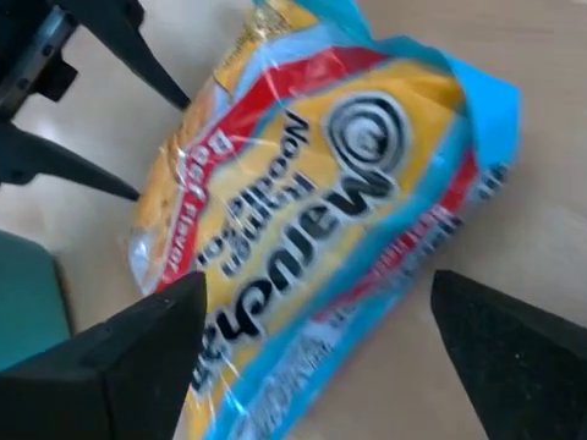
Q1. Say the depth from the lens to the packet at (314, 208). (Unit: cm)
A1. It's roughly 10.9 cm from the lens.

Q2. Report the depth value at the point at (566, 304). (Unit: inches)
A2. It's roughly 3.7 in from the lens.

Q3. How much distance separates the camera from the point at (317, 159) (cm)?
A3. Somewhere near 11.0 cm.

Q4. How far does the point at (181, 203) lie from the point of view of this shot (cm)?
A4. 13.9 cm.

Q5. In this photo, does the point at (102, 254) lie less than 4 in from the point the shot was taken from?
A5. Nope.

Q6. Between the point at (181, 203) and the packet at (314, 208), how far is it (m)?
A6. Roughly 0.054 m.

